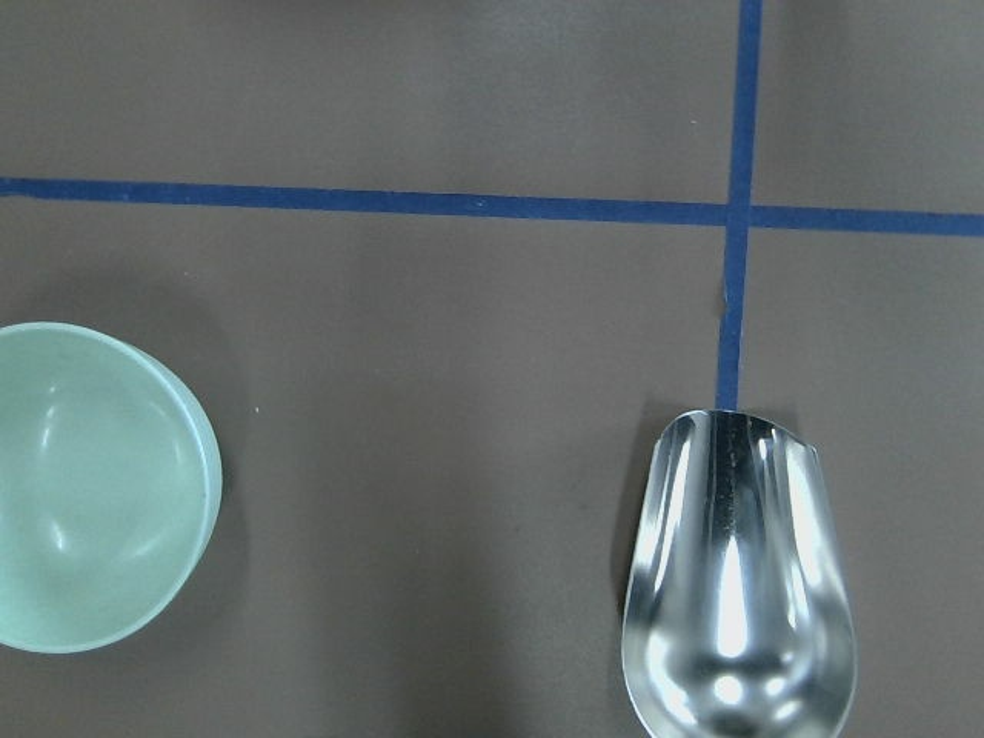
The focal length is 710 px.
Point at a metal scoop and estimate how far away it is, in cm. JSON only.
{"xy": [735, 629], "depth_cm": 30.5}
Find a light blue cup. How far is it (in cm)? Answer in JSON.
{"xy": [111, 468], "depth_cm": 34.2}
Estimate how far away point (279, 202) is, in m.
0.338
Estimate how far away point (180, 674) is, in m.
0.349
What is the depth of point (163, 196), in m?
0.341
